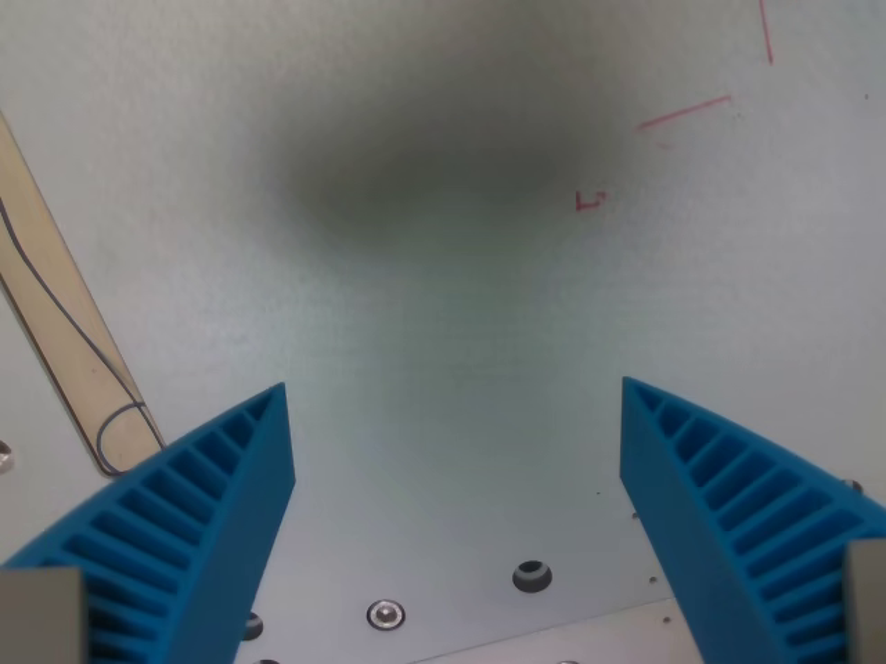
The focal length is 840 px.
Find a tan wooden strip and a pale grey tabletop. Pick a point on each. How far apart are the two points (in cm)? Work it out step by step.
Tan wooden strip: at (64, 296), depth ≈ 33.3 cm
Pale grey tabletop: at (457, 318), depth ≈ 34.2 cm
Offset across the image ≈ 15.5 cm
Depth offset = 34.2 - 33.3 = 0.9 cm
Straight-line distance = √(offset across the image² + depth offset²) = √(15.5² + 0.9²) = 15.5 cm
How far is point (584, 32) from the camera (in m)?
0.298
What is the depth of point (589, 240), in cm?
32.9
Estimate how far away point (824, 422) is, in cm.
36.7
